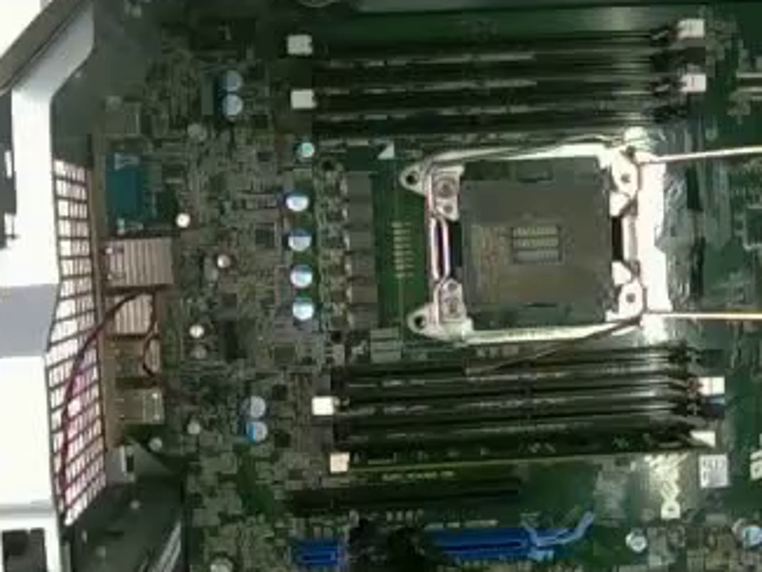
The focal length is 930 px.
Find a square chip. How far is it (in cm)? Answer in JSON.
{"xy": [533, 216], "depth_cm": 35.9}
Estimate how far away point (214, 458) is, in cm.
36.1
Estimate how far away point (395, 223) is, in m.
0.359
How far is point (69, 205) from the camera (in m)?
0.288
